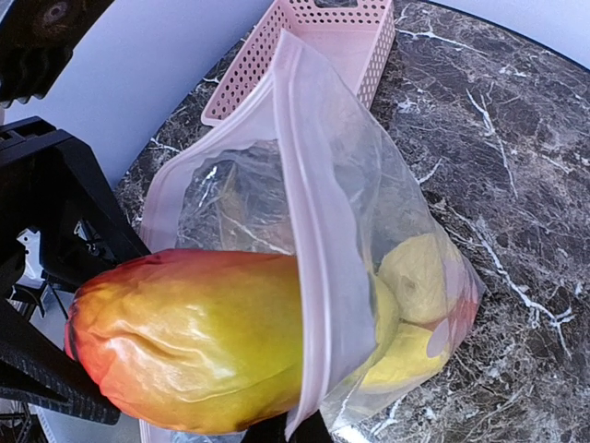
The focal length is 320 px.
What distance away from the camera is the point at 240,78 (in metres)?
0.455

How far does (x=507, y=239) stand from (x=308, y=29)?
47.7 cm

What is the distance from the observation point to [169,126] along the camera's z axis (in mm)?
572

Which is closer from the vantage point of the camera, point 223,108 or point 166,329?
point 166,329

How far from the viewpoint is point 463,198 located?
32.9 centimetres

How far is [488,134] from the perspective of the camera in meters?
0.338

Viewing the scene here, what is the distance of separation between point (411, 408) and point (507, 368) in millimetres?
112

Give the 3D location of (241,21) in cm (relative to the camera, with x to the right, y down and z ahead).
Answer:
(-10.0, -44.8, 60.7)

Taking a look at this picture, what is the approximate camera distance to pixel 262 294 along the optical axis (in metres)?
0.068

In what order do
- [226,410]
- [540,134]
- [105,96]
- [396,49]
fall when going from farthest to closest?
[105,96]
[396,49]
[540,134]
[226,410]

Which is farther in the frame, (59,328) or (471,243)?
(59,328)

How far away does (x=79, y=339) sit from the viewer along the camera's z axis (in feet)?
0.214

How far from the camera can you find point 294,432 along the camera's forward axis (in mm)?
64

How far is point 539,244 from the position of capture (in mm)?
277

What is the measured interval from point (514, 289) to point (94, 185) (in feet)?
1.229

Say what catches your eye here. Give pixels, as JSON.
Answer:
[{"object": "pink zipper", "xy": [313, 277]}]

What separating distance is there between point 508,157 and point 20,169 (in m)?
0.443

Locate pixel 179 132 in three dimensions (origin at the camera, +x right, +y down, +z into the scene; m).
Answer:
(-0.201, -0.168, 0.554)
